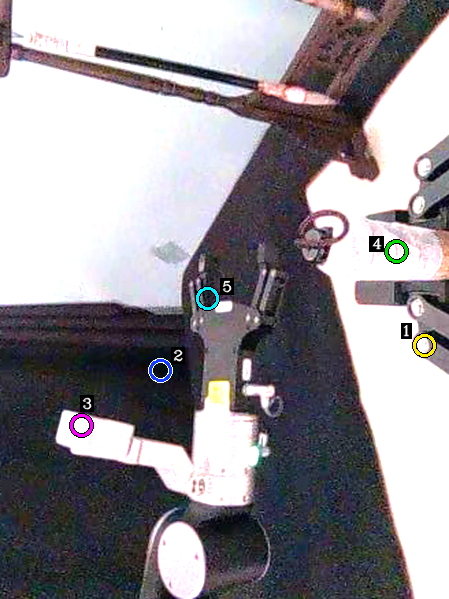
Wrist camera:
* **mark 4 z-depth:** 12.1 cm
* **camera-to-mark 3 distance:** 37.3 cm
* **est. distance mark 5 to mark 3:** 19.9 cm
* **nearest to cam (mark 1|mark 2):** Mark 1
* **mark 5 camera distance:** 53.1 cm
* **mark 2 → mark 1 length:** 105.2 cm
